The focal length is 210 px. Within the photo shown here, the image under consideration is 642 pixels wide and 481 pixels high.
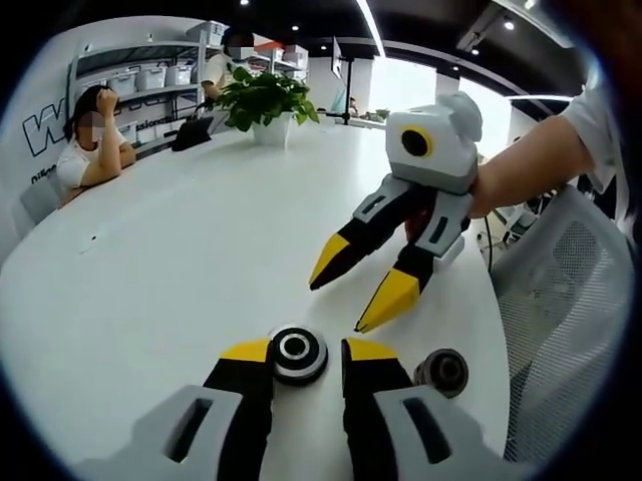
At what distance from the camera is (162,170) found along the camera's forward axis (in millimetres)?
477

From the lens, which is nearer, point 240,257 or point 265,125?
point 240,257

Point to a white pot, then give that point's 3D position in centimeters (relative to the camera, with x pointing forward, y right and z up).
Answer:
(269,131), at (65.0, -16.6, 38.7)

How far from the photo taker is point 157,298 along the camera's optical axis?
158 millimetres

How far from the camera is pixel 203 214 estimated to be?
0.283 metres

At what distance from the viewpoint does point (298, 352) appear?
0.398 feet

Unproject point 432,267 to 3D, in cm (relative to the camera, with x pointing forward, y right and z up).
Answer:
(12.7, 7.7, -1.6)

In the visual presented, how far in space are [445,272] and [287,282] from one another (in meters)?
0.183

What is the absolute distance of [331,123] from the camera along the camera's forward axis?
155.7 cm

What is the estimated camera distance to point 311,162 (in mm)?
515

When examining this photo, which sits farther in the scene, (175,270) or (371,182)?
(371,182)

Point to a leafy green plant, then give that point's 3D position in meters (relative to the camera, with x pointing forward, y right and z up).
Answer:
(263, 95), at (0.536, -0.170, 0.466)

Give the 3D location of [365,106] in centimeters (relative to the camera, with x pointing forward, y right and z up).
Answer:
(423.7, 115.7, 327.9)

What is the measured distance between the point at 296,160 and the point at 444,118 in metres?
0.457

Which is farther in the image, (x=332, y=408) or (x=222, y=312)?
(x=222, y=312)

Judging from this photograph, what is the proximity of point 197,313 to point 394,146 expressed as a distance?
21.7 centimetres

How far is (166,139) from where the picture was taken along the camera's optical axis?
1472 millimetres

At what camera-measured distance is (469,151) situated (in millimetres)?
119

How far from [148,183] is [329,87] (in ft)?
17.054
